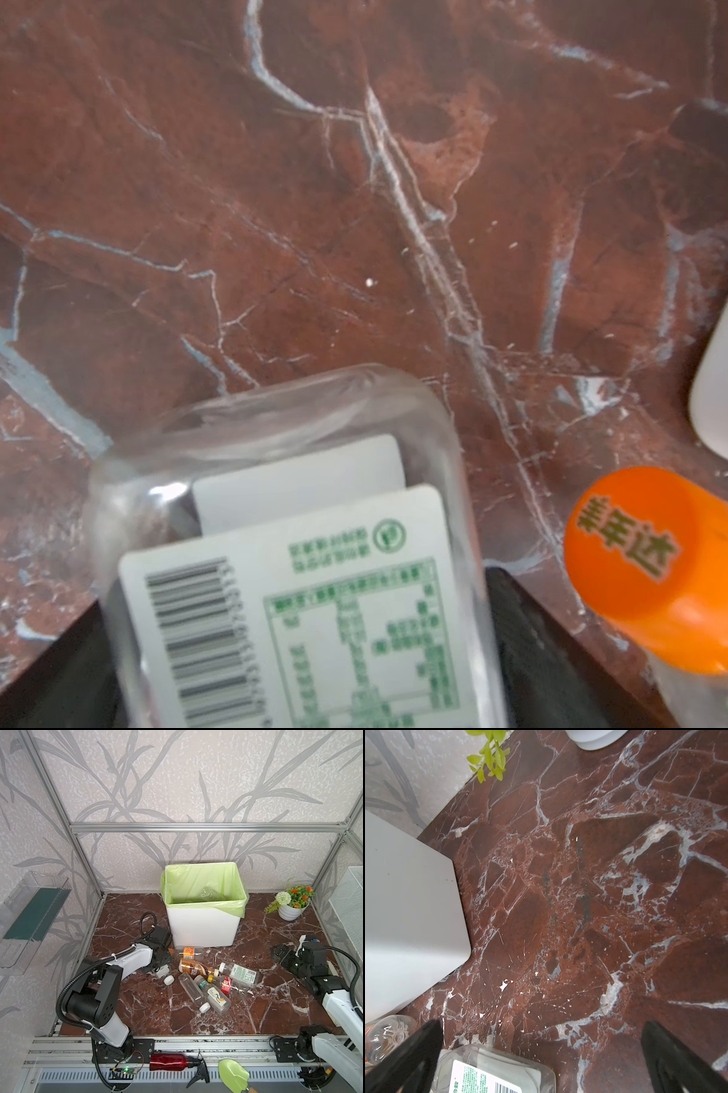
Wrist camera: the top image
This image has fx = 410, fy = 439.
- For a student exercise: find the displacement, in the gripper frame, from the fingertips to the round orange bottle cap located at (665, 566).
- Right: 2.4in, up: 1.0in, back: 0.5in
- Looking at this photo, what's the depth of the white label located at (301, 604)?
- 2.6in
